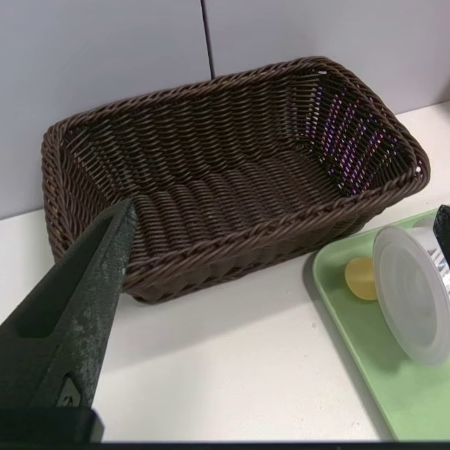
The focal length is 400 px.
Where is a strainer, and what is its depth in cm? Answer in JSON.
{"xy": [410, 299], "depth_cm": 29.3}
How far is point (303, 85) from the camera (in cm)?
42.3
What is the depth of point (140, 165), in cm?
42.0
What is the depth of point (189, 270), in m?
0.28
